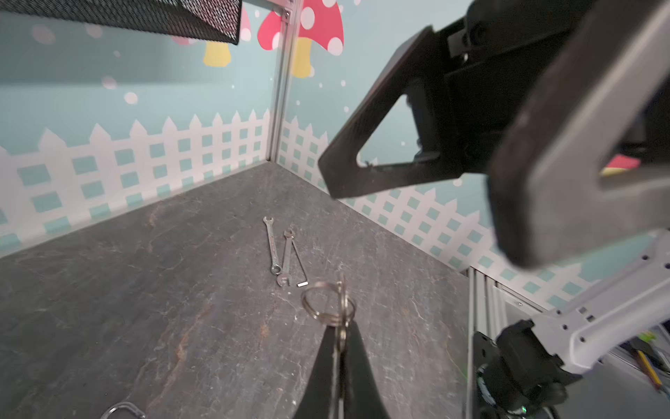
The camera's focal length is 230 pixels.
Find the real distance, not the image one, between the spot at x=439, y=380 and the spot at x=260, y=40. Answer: 0.817 m
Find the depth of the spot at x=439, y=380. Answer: 0.398 m
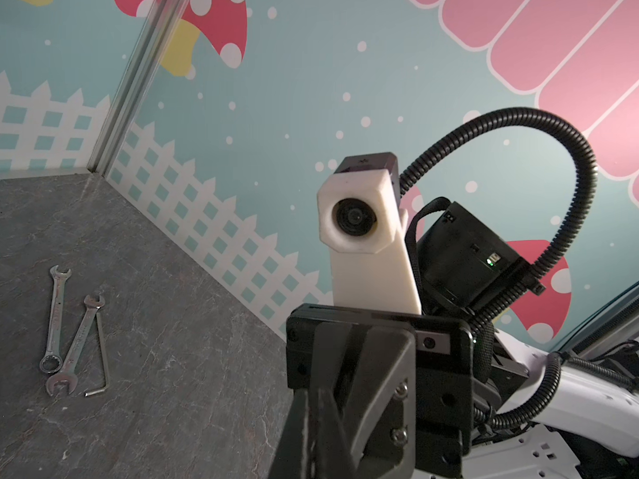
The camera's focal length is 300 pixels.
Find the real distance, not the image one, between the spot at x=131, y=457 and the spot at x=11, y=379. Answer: 0.154 m
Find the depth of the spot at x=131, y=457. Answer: 0.337 m
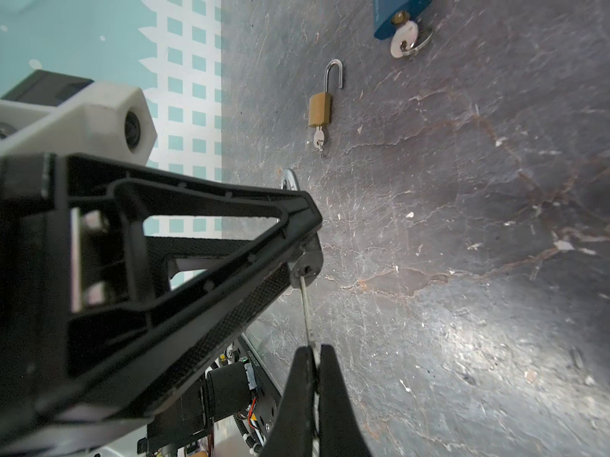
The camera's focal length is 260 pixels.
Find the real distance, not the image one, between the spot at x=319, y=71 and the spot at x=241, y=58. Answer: 0.270 m
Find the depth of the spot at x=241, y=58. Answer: 0.435 m
